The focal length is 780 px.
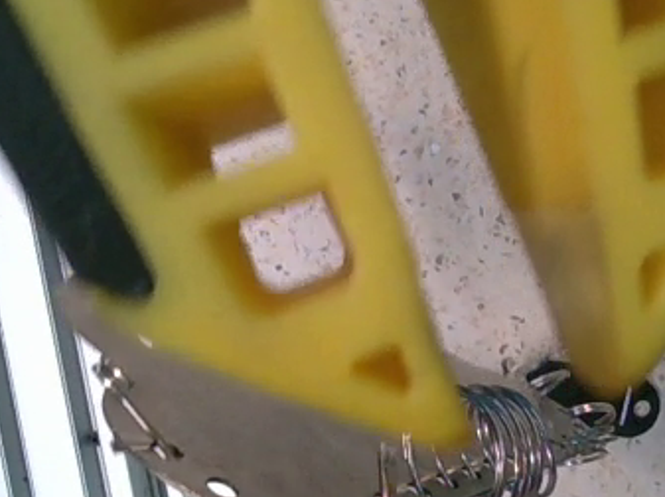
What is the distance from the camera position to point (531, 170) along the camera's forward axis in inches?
3.20

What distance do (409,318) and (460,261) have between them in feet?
0.69

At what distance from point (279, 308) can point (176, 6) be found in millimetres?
27

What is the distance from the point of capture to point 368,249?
64 millimetres

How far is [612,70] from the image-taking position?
0.203ft

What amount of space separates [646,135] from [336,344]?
0.04m

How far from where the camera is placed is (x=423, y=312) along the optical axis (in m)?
0.07

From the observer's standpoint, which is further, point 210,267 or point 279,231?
point 279,231

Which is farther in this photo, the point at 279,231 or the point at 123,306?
the point at 279,231

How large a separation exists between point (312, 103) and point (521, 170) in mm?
34

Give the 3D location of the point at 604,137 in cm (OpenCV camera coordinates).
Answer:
(2.3, -0.9, 6.4)

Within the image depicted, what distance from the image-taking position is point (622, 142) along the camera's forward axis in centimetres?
6.4

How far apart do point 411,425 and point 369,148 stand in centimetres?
2.7

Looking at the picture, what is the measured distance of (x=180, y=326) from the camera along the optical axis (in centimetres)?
6.5

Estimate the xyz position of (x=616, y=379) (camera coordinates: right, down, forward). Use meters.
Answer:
(0.029, 0.013, 0.076)

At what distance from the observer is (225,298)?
0.211 feet

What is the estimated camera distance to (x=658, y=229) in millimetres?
68

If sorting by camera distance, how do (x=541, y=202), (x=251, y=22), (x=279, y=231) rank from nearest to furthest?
(x=251, y=22) < (x=541, y=202) < (x=279, y=231)

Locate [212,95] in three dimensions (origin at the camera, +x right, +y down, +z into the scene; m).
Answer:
(-0.009, -0.012, 0.062)

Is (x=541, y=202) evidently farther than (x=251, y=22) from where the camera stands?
Yes

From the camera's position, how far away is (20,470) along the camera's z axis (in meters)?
0.30

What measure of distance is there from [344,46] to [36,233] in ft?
0.45

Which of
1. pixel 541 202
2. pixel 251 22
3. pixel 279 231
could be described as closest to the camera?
pixel 251 22
